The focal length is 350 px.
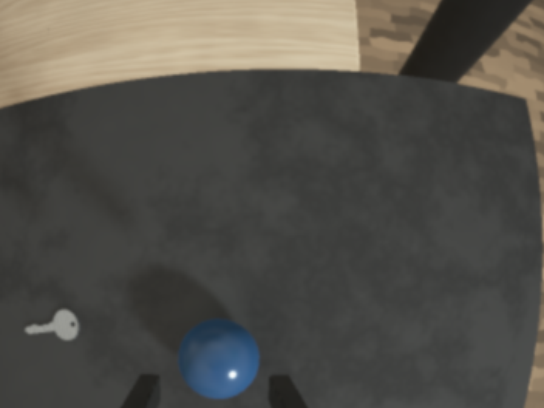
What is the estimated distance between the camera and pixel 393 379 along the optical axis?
209 mm

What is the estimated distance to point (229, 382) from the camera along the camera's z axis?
0.552ft

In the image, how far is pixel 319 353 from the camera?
0.697 feet

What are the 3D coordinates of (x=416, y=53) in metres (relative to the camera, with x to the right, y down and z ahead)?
(0.229, -0.239, 0.496)

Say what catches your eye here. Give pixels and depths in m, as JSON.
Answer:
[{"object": "ball", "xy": [218, 359], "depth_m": 0.169}, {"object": "key", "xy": [61, 325], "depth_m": 0.214}]

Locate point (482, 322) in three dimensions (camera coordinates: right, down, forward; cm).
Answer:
(15.3, 7.6, 21.3)

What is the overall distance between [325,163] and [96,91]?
18.0 cm

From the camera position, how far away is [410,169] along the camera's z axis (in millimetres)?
230

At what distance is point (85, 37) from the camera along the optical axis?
0.839ft

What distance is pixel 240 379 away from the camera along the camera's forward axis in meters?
0.171

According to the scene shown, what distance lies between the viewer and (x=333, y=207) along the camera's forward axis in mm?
227

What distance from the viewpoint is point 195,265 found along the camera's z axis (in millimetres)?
223
